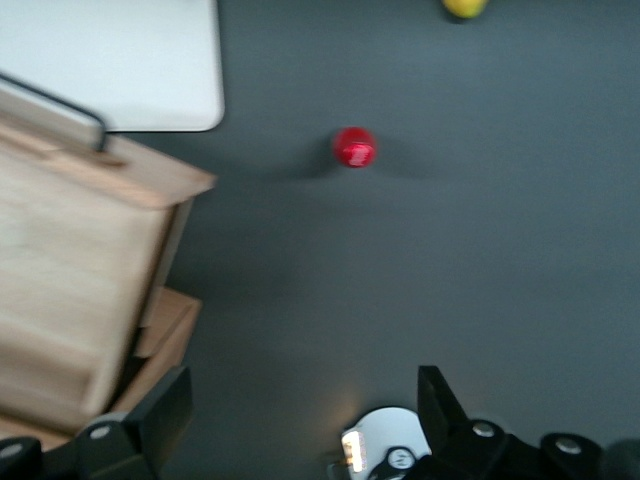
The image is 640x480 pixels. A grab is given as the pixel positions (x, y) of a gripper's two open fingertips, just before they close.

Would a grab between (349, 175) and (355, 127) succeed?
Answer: Yes

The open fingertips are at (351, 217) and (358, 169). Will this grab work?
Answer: No

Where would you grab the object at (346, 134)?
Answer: [[337, 169], [371, 128]]

